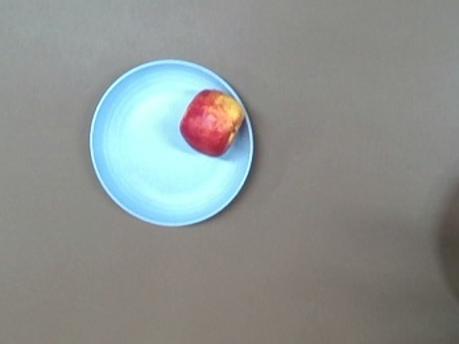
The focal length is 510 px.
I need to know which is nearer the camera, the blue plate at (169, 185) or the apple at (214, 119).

the apple

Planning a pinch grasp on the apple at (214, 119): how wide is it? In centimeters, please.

about 6.3 centimeters

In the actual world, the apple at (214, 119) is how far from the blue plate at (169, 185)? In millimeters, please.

about 127 millimeters

